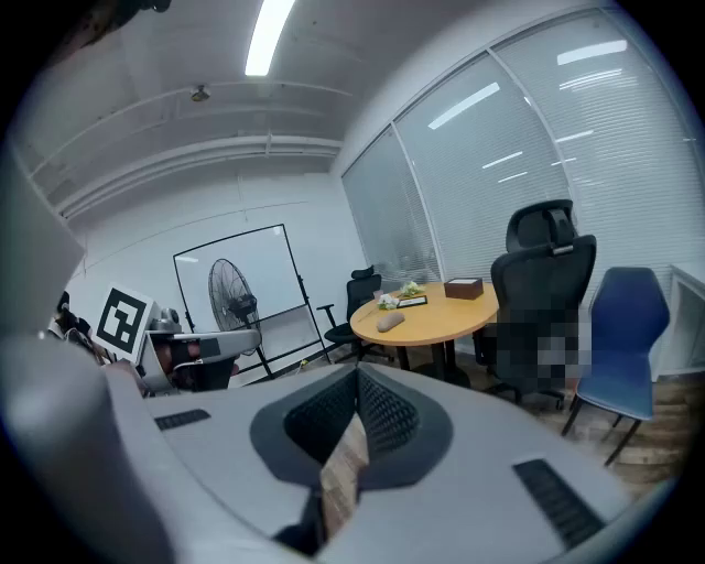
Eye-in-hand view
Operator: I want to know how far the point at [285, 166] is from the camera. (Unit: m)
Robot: 1.98
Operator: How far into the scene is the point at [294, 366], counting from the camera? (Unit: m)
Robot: 1.96
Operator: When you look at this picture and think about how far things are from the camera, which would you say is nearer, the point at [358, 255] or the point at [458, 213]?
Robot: point at [458, 213]
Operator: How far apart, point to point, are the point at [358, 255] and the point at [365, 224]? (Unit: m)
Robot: 0.44
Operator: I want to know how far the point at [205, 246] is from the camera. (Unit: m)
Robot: 1.28
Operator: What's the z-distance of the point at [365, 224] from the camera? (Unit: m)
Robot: 2.09
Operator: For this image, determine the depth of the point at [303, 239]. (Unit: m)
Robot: 2.06
